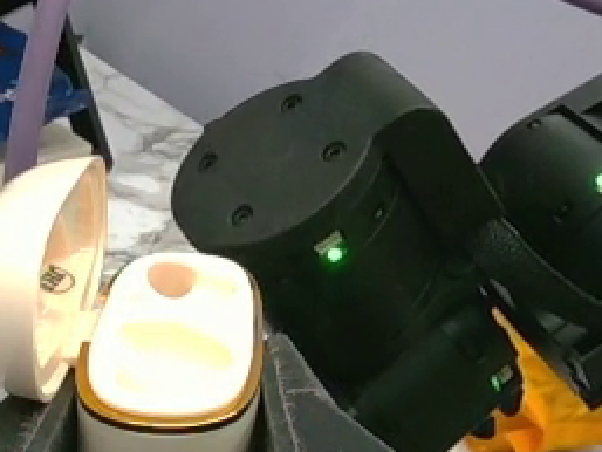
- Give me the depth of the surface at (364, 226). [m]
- The camera is 0.22 meters from the surface at (364, 226).
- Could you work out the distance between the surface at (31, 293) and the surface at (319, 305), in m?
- Looks like 0.13 meters.
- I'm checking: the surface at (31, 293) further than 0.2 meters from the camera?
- No
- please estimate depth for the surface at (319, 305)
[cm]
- The depth is 23 centimeters.
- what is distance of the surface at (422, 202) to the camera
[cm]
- The depth is 24 centimeters.
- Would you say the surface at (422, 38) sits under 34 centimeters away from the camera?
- No
